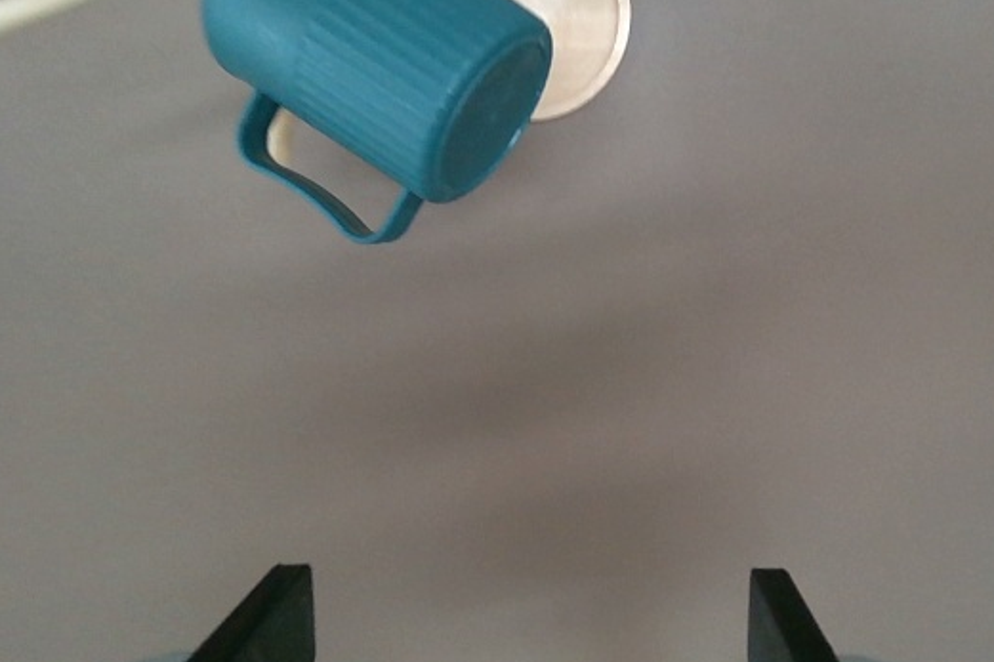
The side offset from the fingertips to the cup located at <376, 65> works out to 6 cm left.
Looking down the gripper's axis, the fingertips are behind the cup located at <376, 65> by 8 cm.
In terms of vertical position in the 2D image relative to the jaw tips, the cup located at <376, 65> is further up.
